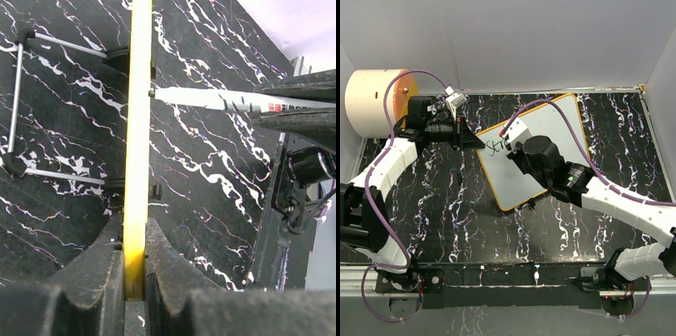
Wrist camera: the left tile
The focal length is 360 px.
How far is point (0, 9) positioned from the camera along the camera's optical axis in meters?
0.361

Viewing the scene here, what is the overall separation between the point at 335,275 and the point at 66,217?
1.653 ft

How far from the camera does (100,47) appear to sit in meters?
0.435

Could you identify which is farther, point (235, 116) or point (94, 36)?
point (235, 116)

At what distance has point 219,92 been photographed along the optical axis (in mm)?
187

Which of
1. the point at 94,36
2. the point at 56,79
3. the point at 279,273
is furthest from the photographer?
the point at 279,273

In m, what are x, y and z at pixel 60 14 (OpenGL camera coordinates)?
(-0.124, 0.176, -0.410)

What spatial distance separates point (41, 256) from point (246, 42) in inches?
20.85

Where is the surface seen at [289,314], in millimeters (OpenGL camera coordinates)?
(11, -13, -32)

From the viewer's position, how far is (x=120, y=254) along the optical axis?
0.321 ft

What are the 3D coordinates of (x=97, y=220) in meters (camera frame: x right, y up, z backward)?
(-0.072, -0.054, -0.366)

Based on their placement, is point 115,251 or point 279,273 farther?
point 279,273

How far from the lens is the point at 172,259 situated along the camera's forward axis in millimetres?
94

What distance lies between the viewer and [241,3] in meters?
0.722

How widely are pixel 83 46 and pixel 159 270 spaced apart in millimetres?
386

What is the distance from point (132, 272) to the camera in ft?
0.342

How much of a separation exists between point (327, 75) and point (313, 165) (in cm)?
42.3

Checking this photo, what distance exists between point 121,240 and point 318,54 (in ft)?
2.567

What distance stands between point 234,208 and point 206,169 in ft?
0.231

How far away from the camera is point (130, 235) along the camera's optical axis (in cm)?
10.9

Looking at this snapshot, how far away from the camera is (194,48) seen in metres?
0.562

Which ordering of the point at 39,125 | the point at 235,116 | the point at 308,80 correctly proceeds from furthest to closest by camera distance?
the point at 235,116
the point at 39,125
the point at 308,80
